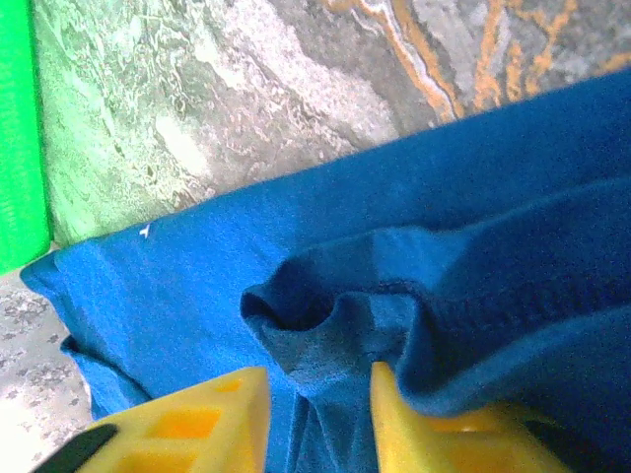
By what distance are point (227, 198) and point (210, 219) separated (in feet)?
0.04

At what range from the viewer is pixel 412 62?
0.07 m

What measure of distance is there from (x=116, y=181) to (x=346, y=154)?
6.30 inches

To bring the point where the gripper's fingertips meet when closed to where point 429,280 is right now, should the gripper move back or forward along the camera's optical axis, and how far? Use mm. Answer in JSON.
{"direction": "back", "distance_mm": 20}

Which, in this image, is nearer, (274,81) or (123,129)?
(274,81)

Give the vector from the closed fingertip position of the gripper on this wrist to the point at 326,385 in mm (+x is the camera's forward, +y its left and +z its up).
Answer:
(5, -2, -3)

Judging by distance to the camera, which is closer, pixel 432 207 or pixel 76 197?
pixel 432 207

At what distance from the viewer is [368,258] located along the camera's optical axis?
0.279 ft

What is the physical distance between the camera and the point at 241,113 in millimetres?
109

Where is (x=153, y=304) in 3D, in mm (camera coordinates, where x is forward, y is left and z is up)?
(197, 84, -35)

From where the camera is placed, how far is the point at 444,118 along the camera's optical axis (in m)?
0.07

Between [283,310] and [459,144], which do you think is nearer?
[459,144]

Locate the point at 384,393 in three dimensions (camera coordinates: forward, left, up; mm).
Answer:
(78, -14, -32)

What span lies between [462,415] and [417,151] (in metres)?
0.05

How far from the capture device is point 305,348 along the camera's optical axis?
9.5 cm

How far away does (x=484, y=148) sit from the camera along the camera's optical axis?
63 mm

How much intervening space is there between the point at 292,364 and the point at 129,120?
0.430 feet

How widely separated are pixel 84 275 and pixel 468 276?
0.941ft

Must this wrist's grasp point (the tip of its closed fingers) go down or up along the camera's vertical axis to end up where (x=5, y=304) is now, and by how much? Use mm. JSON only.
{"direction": "down", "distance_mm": 54}

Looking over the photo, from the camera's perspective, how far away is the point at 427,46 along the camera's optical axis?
0.07 metres

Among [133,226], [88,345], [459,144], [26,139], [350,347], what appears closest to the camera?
[459,144]

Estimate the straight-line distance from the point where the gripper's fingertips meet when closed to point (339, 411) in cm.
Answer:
1.6

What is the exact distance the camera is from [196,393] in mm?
75

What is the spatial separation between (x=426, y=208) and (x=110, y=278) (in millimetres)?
222

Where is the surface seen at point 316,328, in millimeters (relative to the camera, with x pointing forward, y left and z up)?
(94, 0, -22)

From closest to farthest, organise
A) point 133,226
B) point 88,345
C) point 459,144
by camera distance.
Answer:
point 459,144 → point 133,226 → point 88,345

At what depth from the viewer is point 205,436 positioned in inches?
2.88
